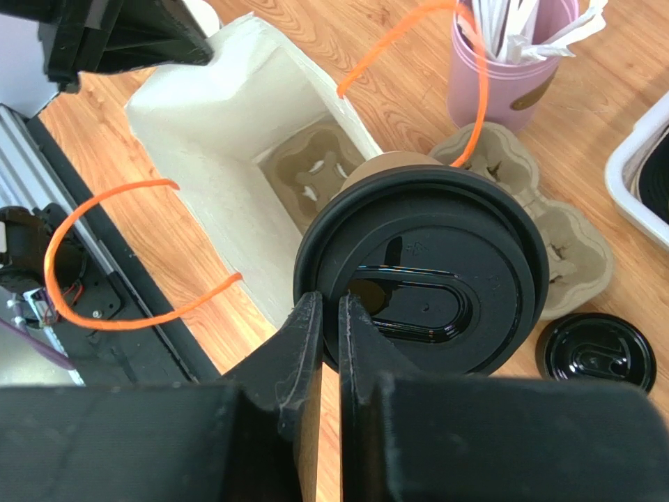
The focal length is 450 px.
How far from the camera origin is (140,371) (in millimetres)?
576

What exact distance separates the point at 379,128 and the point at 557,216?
237 millimetres

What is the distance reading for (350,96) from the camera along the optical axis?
58.5 cm

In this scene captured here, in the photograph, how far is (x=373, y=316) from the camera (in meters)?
0.156

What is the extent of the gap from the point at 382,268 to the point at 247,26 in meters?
0.220

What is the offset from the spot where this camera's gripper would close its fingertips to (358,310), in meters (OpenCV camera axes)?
(0.009, -0.001, -0.029)

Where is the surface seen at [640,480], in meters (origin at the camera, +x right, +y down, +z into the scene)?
(0.020, 0.015, 0.030)

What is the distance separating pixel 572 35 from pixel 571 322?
0.247 meters

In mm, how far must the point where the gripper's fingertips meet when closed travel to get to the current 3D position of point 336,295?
9

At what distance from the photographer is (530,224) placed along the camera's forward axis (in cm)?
14.8

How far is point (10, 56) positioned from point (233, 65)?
0.566 meters

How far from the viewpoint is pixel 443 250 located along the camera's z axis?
14.4 centimetres

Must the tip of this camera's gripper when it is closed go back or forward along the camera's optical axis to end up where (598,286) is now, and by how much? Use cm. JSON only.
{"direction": "forward", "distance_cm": 27.9}

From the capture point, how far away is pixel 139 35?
0.825 feet

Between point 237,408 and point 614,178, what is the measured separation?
1.499 feet

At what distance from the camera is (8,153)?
0.686 meters

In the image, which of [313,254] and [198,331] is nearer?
[313,254]

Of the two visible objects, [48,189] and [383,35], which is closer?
[383,35]

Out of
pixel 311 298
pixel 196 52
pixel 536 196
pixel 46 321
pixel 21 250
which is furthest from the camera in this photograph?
pixel 46 321

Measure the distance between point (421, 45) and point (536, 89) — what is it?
195 mm

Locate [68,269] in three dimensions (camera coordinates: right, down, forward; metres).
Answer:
(-0.354, 0.024, 0.590)

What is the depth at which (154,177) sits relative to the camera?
0.626 m

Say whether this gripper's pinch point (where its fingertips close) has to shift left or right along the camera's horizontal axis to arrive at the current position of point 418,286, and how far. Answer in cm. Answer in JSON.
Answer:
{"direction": "right", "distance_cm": 3.0}

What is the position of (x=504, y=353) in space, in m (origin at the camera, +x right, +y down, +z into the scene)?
(0.059, 0.035, 0.157)

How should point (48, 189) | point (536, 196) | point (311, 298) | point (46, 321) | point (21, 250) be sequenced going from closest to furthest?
1. point (311, 298)
2. point (536, 196)
3. point (21, 250)
4. point (46, 321)
5. point (48, 189)

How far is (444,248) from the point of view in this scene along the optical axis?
14.4 cm

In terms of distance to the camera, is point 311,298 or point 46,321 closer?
point 311,298
